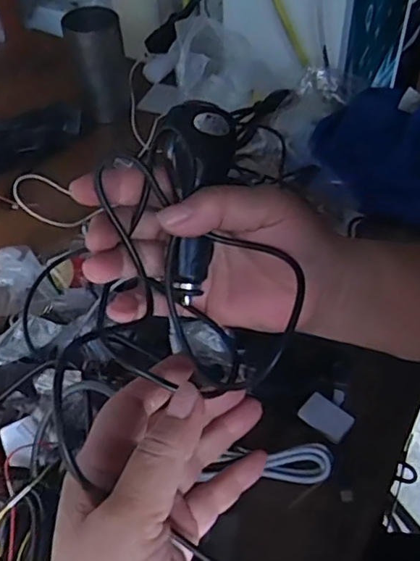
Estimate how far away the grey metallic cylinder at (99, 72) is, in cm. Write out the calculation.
Opposite edges: (87, 5), (111, 123)
Actual span ≈ 14.2 cm
Span in the image = √((111 - 87)² + (123 - 5)²) = 120 px
Focal length ≈ 580 px
Distance from the camera = focal length × actual span / span in the image = 580 × 14.2 / 120 = 68.6 cm
